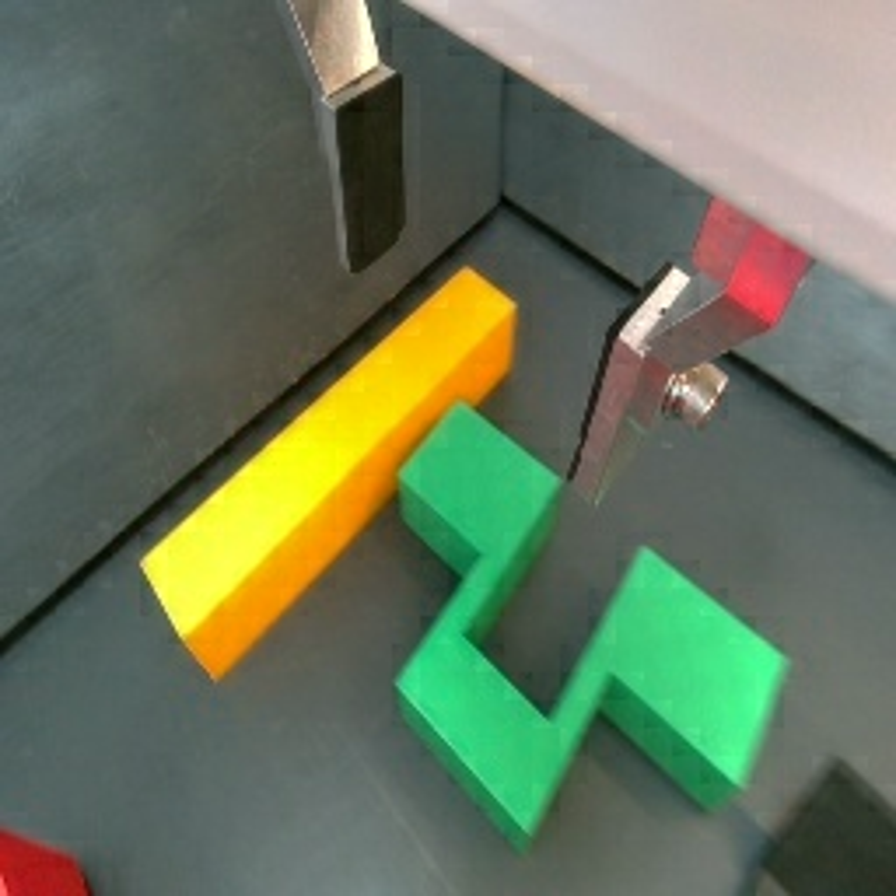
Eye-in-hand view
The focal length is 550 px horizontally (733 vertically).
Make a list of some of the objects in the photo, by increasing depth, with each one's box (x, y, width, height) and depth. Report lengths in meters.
1. green block: [396, 406, 388, 441], 0.201 m
2. yellow rectangular block: [144, 270, 370, 409], 0.227 m

